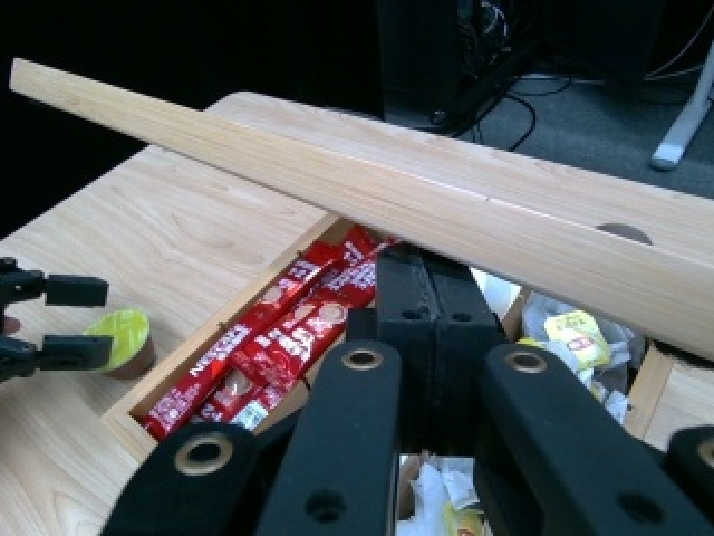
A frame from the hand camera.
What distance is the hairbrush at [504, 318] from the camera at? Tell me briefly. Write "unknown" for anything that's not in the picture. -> unknown
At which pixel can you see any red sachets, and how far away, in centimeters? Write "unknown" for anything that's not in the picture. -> [271, 340], 26.8 cm
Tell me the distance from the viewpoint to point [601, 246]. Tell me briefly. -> Approximately 7.9 cm.
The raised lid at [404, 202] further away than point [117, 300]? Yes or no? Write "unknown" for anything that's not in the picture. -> No.
